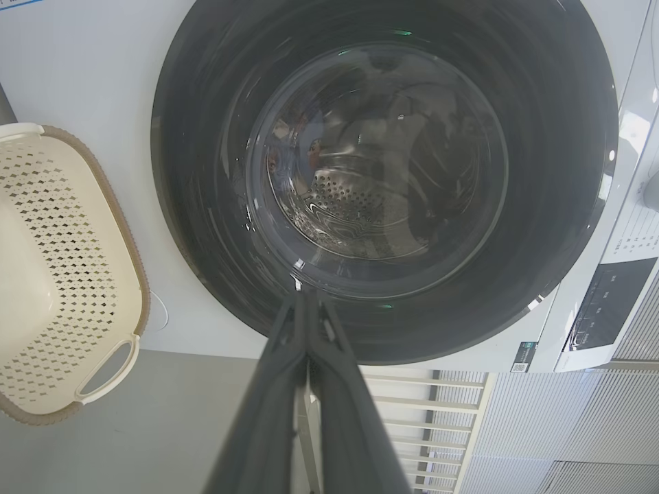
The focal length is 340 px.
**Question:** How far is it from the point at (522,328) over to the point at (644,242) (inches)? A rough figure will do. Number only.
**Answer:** 7

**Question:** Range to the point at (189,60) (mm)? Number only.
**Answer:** 302

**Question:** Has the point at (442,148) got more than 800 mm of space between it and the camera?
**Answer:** nope

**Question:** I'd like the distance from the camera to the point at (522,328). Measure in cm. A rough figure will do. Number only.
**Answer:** 45

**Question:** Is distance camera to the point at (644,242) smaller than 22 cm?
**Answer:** nope

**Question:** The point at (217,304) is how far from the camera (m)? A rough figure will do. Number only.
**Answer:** 0.50

